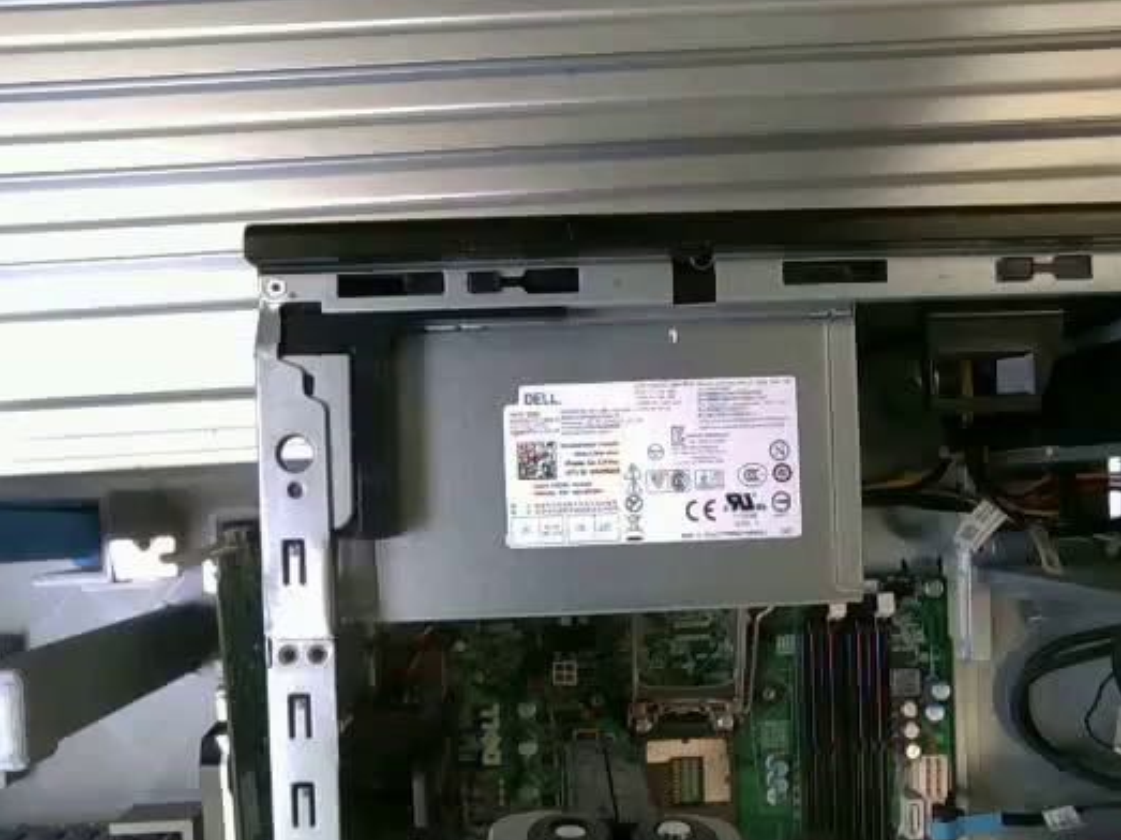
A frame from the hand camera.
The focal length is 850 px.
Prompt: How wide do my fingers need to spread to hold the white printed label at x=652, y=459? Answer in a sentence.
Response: A grasp on the white printed label at x=652, y=459 requires a jaw opening of about 42 millimetres.

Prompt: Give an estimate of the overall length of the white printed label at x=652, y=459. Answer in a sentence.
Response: End to end, the white printed label at x=652, y=459 spans about 77 millimetres.

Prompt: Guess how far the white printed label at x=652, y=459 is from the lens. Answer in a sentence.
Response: The depth of the white printed label at x=652, y=459 is 224 millimetres.

